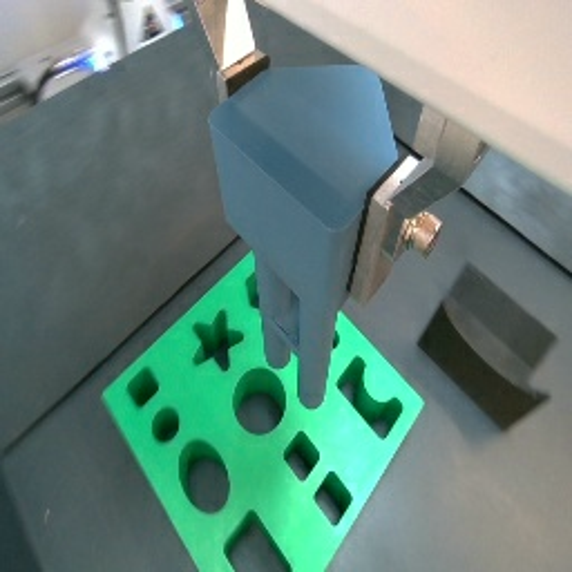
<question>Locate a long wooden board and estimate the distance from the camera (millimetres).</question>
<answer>I can't find the long wooden board in this picture.</answer>
<question>How far back from the lens is the green board at column 385, row 459? Answer in a sentence.</question>
<answer>Looking through the camera, the green board at column 385, row 459 is about 326 mm away.</answer>
